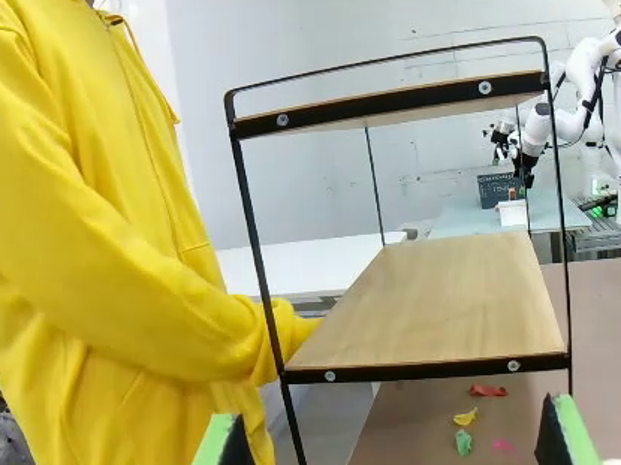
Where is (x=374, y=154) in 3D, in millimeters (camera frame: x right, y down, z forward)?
(427, -527, 3590)

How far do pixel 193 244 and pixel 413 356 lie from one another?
14.15 inches

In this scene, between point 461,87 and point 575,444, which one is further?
point 461,87

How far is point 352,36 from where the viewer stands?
11.288ft

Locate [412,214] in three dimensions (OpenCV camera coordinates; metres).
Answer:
(0.688, -0.127, 3.618)

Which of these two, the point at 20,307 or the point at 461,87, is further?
the point at 20,307

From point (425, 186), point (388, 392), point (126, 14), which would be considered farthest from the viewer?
point (425, 186)

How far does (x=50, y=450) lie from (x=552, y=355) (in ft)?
1.46

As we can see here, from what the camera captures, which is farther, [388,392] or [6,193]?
[388,392]

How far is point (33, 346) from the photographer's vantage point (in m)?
0.42

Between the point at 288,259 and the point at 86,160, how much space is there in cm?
115.2

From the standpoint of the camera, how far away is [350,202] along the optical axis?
357.1 centimetres

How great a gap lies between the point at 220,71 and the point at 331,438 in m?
1.65

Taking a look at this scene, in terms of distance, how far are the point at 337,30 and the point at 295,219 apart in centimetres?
137.5

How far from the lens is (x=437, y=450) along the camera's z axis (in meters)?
0.50

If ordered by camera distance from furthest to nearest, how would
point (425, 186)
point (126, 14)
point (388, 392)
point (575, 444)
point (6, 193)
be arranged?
point (425, 186)
point (126, 14)
point (388, 392)
point (6, 193)
point (575, 444)

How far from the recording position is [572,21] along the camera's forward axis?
303.0 centimetres

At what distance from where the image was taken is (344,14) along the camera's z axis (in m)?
3.42

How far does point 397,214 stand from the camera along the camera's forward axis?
3.65 meters

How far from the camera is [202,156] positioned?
6.966ft

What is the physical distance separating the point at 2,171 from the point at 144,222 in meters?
0.18

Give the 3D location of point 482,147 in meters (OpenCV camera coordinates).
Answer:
(1.115, -0.572, 3.381)

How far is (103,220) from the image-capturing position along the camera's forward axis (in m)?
0.40
